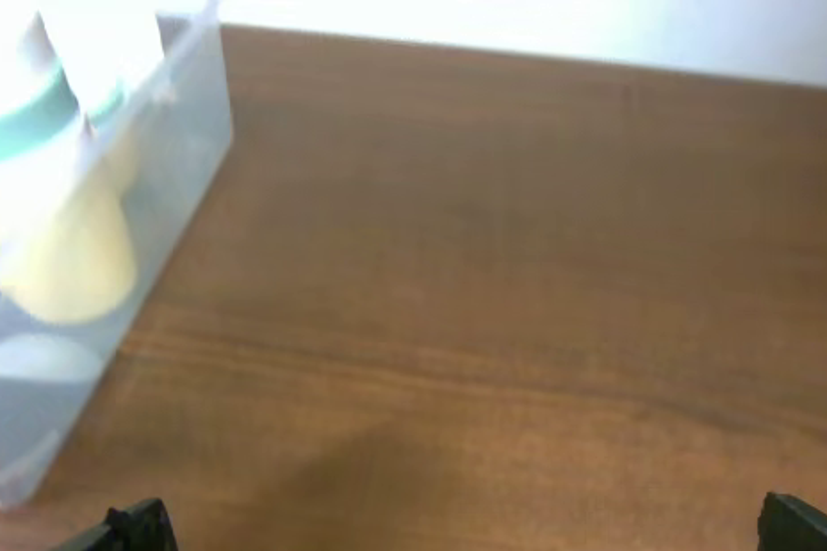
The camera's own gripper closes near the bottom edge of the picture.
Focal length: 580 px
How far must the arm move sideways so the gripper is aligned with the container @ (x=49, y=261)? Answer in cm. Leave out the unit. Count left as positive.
16.1
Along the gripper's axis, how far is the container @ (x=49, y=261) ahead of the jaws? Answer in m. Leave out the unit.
0.144
